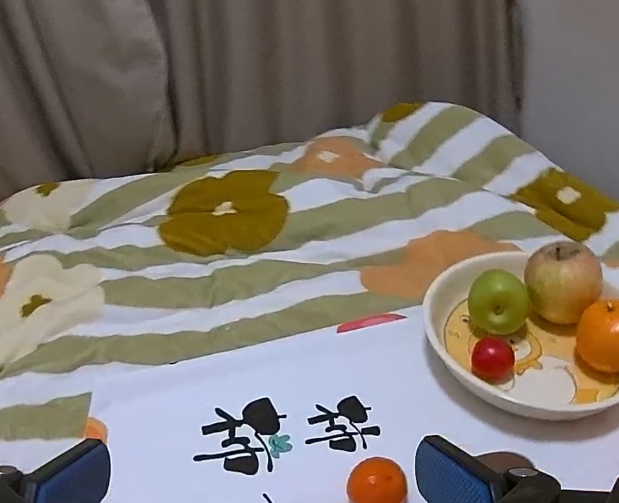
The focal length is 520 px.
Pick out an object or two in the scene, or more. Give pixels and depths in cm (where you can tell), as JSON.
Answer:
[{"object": "striped flowered quilt", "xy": [144, 260], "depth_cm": 91.8}, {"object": "small tangerine", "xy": [377, 488], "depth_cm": 27.9}, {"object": "cream bowl", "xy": [442, 345]}]

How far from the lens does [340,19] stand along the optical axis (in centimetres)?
132.4

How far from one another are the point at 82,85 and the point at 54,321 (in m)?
0.626

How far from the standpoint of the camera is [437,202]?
3.120ft

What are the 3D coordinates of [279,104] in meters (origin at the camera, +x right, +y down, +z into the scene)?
(-0.076, -0.406, 1.401)

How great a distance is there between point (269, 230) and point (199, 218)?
6.23 inches

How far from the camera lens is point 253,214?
0.984 metres

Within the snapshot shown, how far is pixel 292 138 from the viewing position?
4.763 feet

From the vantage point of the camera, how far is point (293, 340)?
45.0 centimetres

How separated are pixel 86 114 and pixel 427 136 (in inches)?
32.22

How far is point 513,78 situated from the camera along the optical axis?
1.458 meters

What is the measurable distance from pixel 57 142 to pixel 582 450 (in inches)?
51.85

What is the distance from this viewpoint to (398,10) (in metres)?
1.347

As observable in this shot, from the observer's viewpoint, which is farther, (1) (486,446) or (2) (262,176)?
(2) (262,176)

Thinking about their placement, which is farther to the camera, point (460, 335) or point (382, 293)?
point (382, 293)

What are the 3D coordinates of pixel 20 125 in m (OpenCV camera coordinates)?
(-0.723, -0.346, 1.166)

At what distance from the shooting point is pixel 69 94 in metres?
1.148

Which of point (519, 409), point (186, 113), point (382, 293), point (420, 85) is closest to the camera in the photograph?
point (519, 409)
